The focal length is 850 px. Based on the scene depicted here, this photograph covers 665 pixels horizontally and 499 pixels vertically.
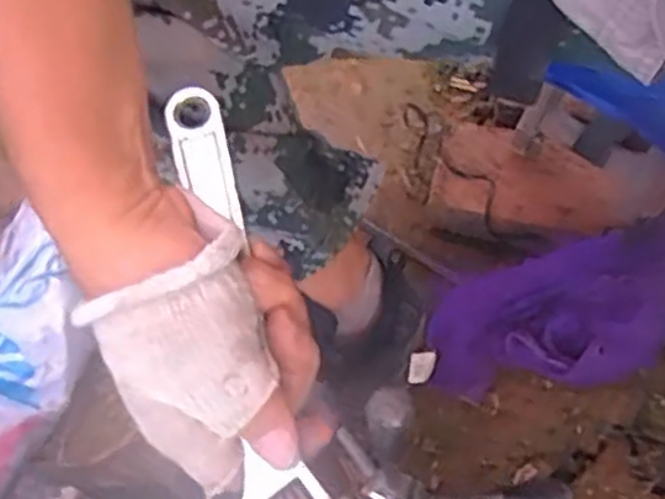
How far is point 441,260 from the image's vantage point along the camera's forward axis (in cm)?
80.2

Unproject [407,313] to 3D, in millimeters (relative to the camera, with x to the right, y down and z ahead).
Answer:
(63, 54, 716)

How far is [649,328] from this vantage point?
0.68 metres

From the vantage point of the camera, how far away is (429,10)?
1.563 ft

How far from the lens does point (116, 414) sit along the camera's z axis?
769 mm

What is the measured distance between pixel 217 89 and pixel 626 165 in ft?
1.33

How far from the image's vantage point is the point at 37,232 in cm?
76.7

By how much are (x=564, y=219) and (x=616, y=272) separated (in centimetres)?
9.3

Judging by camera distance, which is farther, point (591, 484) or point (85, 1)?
point (591, 484)

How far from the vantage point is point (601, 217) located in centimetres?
75.4

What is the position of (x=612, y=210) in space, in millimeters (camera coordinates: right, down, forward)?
(252, -35, 748)

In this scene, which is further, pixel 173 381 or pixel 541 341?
pixel 541 341

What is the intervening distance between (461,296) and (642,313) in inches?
5.91

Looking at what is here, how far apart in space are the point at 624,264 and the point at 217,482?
0.45m

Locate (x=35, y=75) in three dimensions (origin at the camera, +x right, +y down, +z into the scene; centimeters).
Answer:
(-11.4, -6.7, 32.9)

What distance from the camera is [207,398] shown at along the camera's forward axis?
0.33m

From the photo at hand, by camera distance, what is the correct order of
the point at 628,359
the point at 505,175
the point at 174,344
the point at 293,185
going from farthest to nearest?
the point at 505,175, the point at 628,359, the point at 293,185, the point at 174,344

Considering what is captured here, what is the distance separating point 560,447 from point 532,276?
143mm

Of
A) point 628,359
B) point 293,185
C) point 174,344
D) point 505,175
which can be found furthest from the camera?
point 505,175

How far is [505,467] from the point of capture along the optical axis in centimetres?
70.0

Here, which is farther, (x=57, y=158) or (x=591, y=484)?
(x=591, y=484)

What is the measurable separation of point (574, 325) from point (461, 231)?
0.482ft

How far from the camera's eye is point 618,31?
0.38 meters
